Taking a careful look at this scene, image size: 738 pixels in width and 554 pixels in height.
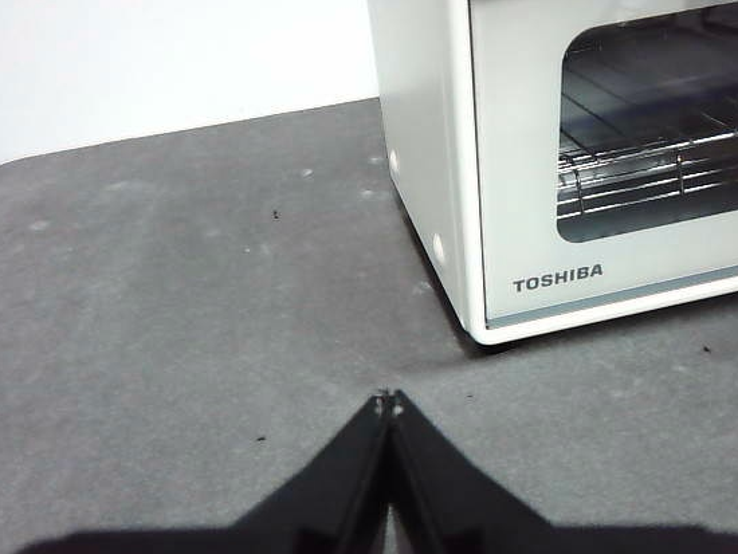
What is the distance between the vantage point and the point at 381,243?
423 millimetres

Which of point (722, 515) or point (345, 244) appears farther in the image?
point (345, 244)

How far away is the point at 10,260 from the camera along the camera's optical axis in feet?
1.587

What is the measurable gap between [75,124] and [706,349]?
0.664 meters

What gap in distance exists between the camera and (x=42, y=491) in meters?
0.276

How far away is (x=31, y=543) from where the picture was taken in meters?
0.253

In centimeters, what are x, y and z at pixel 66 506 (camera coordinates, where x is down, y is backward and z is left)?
(9.9, -26.7, 13.1)

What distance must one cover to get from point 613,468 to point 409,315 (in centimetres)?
14.1

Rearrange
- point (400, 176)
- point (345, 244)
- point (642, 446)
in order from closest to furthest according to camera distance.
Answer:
point (642, 446)
point (400, 176)
point (345, 244)

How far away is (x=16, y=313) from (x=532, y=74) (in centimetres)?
36.4

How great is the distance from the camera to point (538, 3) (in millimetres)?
205

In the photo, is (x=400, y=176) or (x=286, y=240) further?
(x=286, y=240)

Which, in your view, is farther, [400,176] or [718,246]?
[400,176]

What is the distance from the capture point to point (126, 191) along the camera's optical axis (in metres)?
0.572

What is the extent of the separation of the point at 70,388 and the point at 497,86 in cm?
27.0

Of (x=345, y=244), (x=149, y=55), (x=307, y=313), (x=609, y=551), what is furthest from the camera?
(x=149, y=55)

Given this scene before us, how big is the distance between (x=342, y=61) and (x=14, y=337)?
1.489ft

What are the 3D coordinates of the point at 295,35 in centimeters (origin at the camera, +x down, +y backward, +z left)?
(-26.2, -67.1, 7.9)

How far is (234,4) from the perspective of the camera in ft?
2.131

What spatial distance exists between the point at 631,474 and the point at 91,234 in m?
0.436

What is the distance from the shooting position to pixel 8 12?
631 mm

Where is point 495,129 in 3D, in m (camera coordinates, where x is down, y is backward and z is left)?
(-0.055, -0.226, -0.047)

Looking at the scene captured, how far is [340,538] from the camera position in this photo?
2.95 inches
